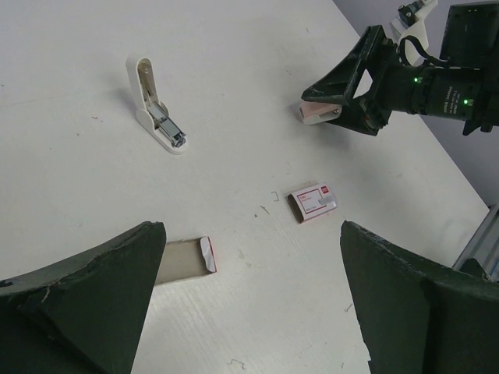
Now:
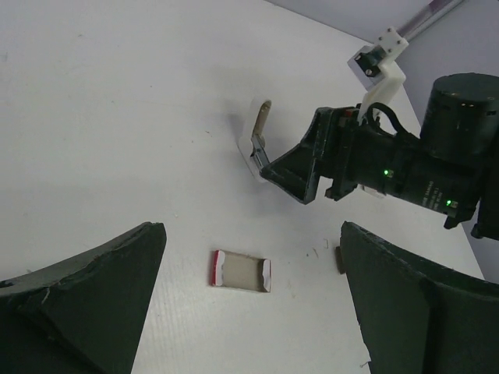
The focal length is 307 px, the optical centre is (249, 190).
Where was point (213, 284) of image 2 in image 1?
hidden
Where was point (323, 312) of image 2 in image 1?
[289, 269]
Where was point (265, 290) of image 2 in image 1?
[209, 271]
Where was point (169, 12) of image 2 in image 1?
out of view
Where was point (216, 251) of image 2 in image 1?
hidden
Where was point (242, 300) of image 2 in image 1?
[187, 290]
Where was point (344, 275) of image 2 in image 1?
[305, 223]
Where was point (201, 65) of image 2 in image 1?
[66, 41]
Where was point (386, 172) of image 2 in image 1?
moved
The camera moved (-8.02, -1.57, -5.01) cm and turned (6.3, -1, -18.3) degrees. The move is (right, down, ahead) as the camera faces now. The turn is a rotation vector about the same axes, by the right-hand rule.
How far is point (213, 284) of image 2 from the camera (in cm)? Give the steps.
Match in image 1: hidden, so can't triangulate
Estimated depth ~ 31.7 cm
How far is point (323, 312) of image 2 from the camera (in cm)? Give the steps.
Match in image 1: (289, 269)
Lens distortion: small
With the camera's turn undone = (289, 269) rotated by (-6.3, 1, 18.3) degrees = (263, 316)
Shift in x = 263 - 323 = -60 px
Pixels from centre = 263 - 249 = 14 px
Depth = (focal length * move right - pixels from centre * move ahead) / shift = (307 * (-8.02) - 14 * (-5.01)) / (-60) = (-2462.14 - (-70.14)) / (-60) = -2392 / (-60) = 39.9 cm
